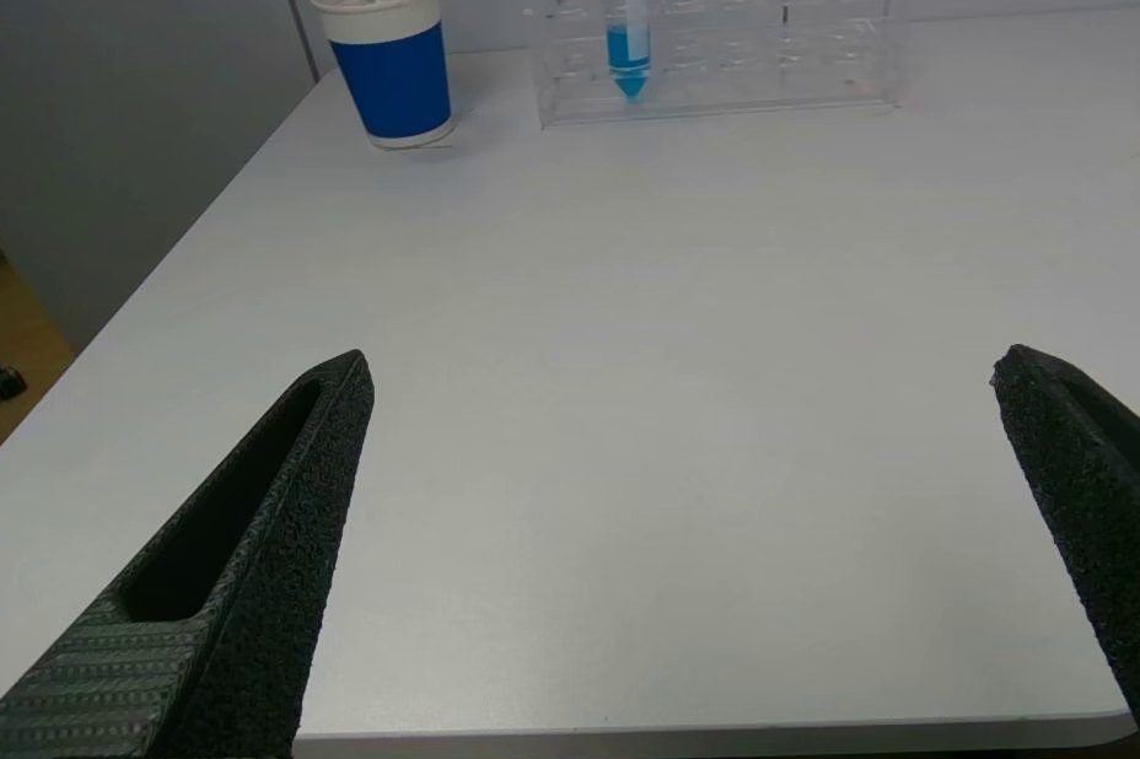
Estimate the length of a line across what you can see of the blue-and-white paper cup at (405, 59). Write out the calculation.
True size ~ 6.4 cm
Edge pixels: (340, 68), (444, 55)
Size in pixels = sqrt((444 - 340)**2 + (68 - 55)**2) = 105 px
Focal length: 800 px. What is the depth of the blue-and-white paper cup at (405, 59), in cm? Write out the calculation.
Depth = focal length * true size / size in pixels = 800 * 6.4 / 105 = 48.8 cm
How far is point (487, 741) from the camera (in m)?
0.22
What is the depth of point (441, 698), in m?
0.23
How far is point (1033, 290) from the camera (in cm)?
35.1
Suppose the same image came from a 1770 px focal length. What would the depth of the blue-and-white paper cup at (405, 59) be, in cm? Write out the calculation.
Depth = focal length * true size / size in pixels = 1770 * 6.4 / 105 = 107.9 cm
